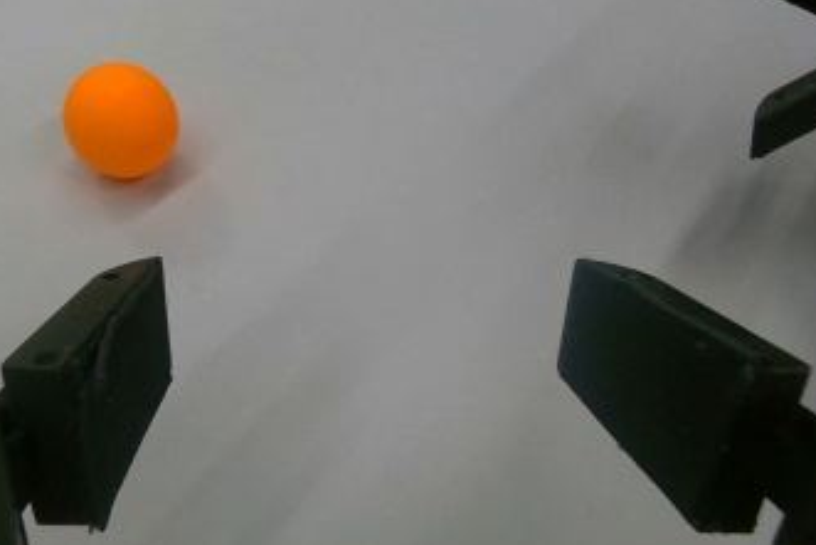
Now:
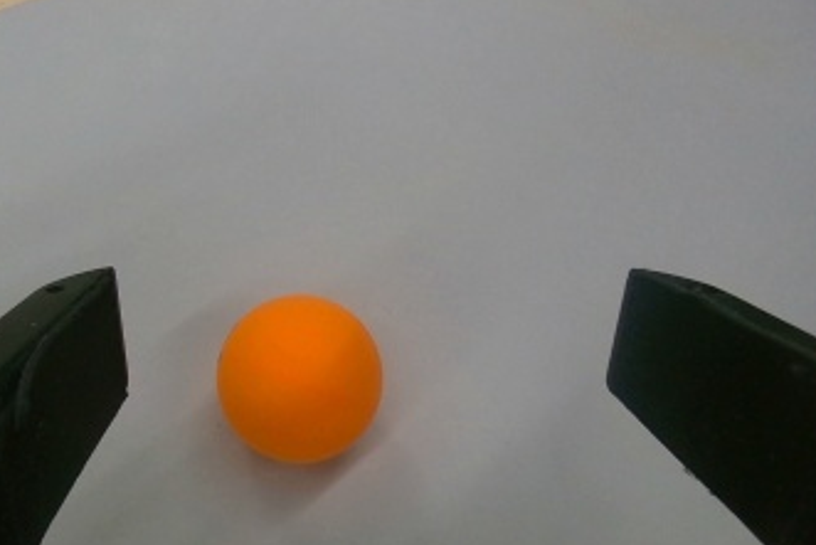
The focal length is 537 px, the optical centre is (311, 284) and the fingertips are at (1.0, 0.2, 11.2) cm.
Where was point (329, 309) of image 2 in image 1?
[136, 72]
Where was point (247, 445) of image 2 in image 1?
[89, 164]
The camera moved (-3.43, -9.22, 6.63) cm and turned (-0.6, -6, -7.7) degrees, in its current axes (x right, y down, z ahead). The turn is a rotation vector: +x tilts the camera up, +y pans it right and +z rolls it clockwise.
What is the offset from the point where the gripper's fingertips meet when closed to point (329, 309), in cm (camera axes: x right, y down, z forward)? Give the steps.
Match in image 1: (136, 72)
Lens distortion: small
With the camera's turn undone = (136, 72) rotated by (0.6, 6, 7.7) degrees = (225, 54)
Parallax in y = 54 - 309 = -255 px
Pixels from centre = 54 - 284 = -230 px
Depth = (focal length * move down - pixels from centre * move ahead) / parallax = (537 * (-9.22) - (-230) * 6.63) / (-255) = (-4951.14 - (-1524.9)) / (-255) = -3426.24 / (-255) = 13.4 cm
Right of the camera = (x - centre x) * depth / focal length = (329 - 311) * 13.4 / 537 = 0.4 cm
Down from the camera = (y - centre y) * depth / focal length = (309 - 284) * 13.4 / 537 = 0.6 cm
From the fingertips = (right, down, depth) - fingertips = (0.4, 0.6, 13.4) - (1.0, 0.2, 11.2) = (-0.6, 0.4, 2.2) cm
If I closed now, would that point be between the fingertips? no
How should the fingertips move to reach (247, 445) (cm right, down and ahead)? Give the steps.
Match in image 1: (89, 164)
Lens distortion: small
With the camera's turn undone = (89, 164) rotated by (0.6, 6, 7.7) degrees = (169, 138)
Parallax in y = 138 - 445 = -307 px
Pixels from centre = 138 - 284 = -146 px
Depth = (focal length * move down - pixels from centre * move ahead) / parallax = (537 * (-9.22) - (-146) * 6.63) / (-307) = (-4951.14 - (-967.98)) / (-307) = -3983.16 / (-307) = 13.0 cm
Right of the camera = (x - centre x) * depth / focal length = (247 - 311) * 13.0 / 537 = -1.5 cm
Down from the camera = (y - centre y) * depth / focal length = (445 - 284) * 13.0 / 537 = 3.9 cm
From the fingertips = (right, down, depth) - fingertips = (-1.5, 3.9, 13.0) - (1.0, 0.2, 11.2) = (-2.5, 3.7, 1.8) cm
If I closed now, would that point be between the fingertips? no
